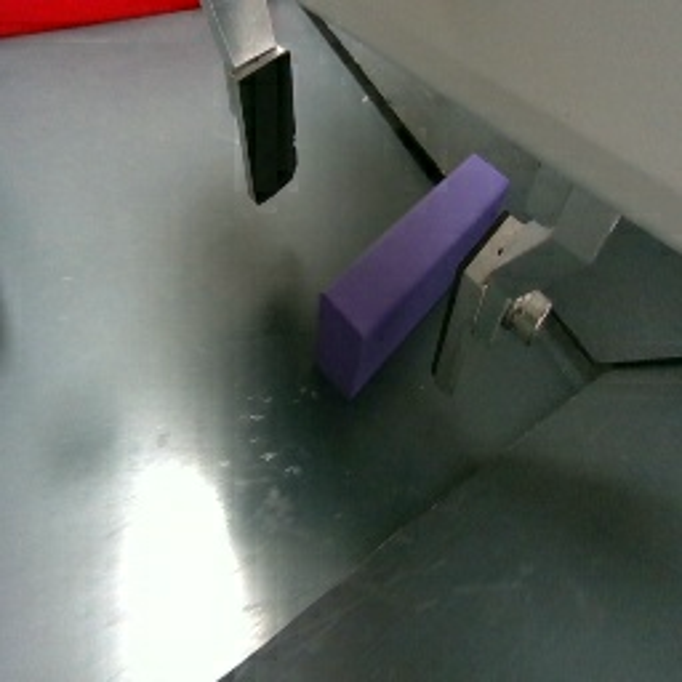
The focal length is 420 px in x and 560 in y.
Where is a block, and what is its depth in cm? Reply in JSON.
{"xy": [384, 294], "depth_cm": 14.5}
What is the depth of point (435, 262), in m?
0.157
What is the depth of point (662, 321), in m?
0.161
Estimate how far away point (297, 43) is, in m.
0.279
